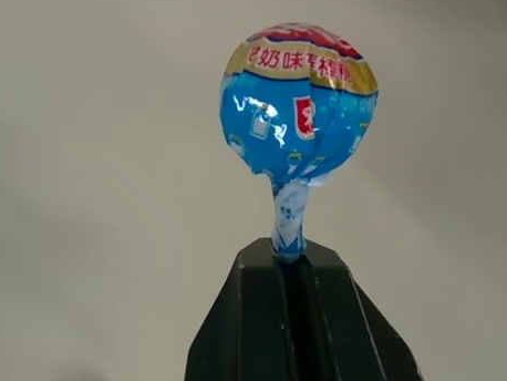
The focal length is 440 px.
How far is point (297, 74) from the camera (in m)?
0.081
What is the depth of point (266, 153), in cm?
8.2
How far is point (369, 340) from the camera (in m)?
0.065
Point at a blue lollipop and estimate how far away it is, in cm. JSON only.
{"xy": [299, 102], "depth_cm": 8.0}
